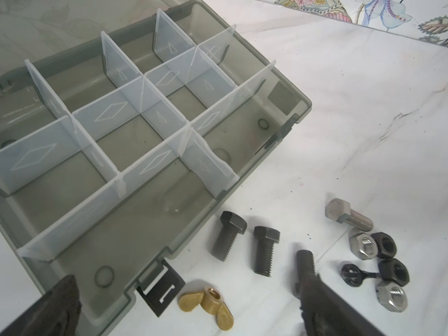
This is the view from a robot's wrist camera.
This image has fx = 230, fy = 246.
**How far are the tips of the gripper jaws from the grey organizer box at x=91, y=118, in inches? No need to be exact. Don't use digits.**
six inches

**State the distance between the gripper fingertips and the brass wing nut at x=208, y=297. Answer in inches. No need to be exact. Don't use digits.**
four inches

**Is the black hex nut at x=385, y=243 to the gripper's left or to its right?**
right

**How much reach is still needed along the approach axis to get level with the black hex nut at x=385, y=243, in inches? No need to be exact. Don't use digits.**
five inches

